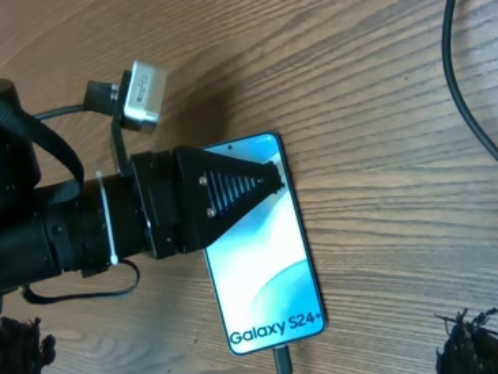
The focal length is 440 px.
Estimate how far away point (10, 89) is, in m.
0.236
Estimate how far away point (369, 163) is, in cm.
30.3
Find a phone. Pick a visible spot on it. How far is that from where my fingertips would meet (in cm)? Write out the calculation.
Where the fingertips would meet: pixel (244, 345), depth ≈ 9.5 cm
Phone: pixel (259, 261), depth ≈ 33.8 cm
Forward = object depth - fingertip depth = 33.8 - 9.5 = 24.3 cm
Right of the fingertips ≈ 1.1 cm
Down from the fingertips ≈ 2.6 cm
Distance = √(forward² + right² + down²) = √(24.3² + 1.1² + 2.6²) = 24.5 cm
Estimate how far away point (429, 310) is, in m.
0.291
